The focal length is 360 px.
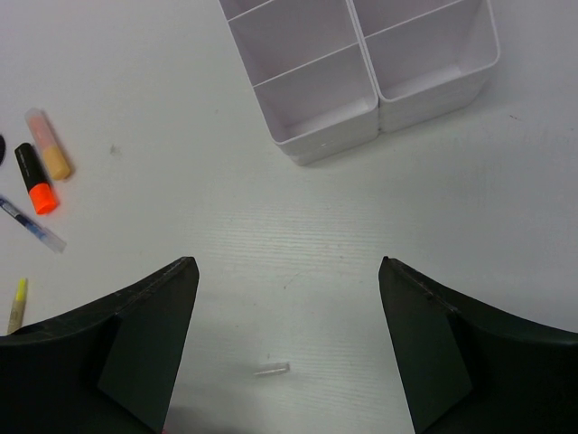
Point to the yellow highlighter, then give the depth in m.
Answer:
[16,303], 0.437 m

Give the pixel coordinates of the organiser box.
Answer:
[325, 131]

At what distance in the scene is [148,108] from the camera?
0.433m

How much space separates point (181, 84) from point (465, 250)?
1.181 ft

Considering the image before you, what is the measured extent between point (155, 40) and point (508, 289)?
47.8 centimetres

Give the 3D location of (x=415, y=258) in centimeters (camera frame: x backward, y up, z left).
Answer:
(-32.5, -3.9, -11.9)

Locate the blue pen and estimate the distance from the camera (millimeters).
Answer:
[32,226], 448 millimeters

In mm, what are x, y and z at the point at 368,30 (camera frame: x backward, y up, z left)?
(-339, 178, -79)

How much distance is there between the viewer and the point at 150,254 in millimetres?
400

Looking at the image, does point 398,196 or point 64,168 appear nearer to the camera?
point 398,196

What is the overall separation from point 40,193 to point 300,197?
0.331 meters

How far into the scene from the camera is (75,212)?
43.8 centimetres

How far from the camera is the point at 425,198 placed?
0.331m

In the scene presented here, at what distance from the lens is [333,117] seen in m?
0.364

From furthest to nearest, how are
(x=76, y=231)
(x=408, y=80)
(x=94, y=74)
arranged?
(x=94, y=74)
(x=76, y=231)
(x=408, y=80)

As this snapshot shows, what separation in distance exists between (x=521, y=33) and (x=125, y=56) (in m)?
0.449

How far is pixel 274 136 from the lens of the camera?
1.013ft

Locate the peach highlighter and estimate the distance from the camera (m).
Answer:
(50,145), 0.449 m

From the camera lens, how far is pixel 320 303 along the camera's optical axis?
0.341 meters

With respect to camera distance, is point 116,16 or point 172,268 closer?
point 172,268

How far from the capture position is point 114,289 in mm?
405
